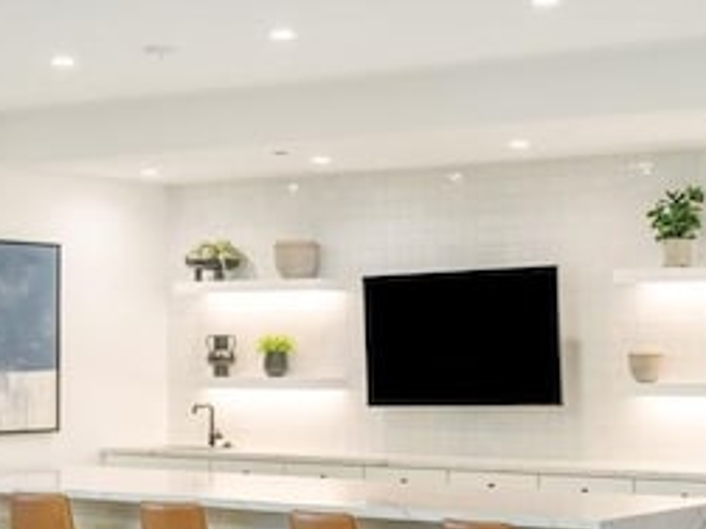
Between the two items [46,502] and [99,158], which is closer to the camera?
[46,502]

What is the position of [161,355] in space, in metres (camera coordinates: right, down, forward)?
(-1.28, 0.62, 11.32)

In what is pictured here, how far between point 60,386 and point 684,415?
3890 millimetres

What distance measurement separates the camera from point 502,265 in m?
9.85

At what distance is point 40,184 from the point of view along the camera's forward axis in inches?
411

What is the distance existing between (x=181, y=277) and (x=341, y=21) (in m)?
4.50

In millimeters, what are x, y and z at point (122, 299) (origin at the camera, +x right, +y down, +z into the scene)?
(-1501, 233, 11006)

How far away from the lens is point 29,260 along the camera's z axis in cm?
1028

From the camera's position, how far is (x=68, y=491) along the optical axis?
7.43 meters

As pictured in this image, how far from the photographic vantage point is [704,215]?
29.9 ft

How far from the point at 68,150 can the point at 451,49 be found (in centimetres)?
304

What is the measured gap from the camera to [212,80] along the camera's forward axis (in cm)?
881

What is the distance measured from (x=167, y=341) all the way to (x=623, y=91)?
4511 mm

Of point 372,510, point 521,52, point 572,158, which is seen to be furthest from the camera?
point 572,158

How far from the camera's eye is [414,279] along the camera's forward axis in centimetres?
998

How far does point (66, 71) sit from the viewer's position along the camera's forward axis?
337 inches

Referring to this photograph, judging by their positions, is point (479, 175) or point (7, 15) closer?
point (7, 15)

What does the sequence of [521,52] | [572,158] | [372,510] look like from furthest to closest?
[572,158] → [521,52] → [372,510]

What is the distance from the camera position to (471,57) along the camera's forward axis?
8026mm

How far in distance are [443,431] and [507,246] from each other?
1206 millimetres

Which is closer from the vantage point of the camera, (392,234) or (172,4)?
(172,4)

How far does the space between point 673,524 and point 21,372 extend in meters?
5.03

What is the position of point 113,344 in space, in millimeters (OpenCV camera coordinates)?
(-1546, 523, 10911)
